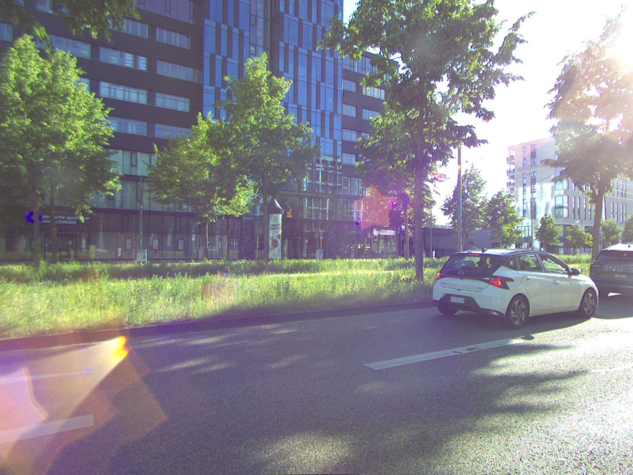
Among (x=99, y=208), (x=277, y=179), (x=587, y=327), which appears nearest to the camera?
(x=587, y=327)

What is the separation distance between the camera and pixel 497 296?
7.04 metres

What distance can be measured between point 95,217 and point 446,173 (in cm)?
3329

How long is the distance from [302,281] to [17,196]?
72.8ft

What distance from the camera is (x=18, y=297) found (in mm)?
6598

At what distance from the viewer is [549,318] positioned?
26.0 ft

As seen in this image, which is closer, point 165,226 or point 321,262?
point 321,262

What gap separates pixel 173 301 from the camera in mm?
7278

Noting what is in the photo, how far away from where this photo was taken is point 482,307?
716 cm

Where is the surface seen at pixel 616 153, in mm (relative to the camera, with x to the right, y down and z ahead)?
(11185, -3010, 14493)

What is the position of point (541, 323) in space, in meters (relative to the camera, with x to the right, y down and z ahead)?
(4.31, 1.58, 7.46)

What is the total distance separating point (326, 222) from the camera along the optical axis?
2033 inches

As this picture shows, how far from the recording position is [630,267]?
10706 mm

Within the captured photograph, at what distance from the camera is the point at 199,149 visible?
28.5 m

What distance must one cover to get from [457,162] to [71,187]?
26230 millimetres

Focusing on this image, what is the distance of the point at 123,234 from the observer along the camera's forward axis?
40.1m

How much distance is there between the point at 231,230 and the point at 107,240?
12.8m

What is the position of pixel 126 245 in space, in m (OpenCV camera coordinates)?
(-19.64, 0.82, 40.17)

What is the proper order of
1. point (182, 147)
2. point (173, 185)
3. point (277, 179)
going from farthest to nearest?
point (182, 147) > point (173, 185) > point (277, 179)

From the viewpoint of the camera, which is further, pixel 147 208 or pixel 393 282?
pixel 147 208

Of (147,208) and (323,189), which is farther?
(323,189)

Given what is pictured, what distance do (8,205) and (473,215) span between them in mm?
42904

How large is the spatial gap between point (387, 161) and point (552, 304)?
5179 millimetres
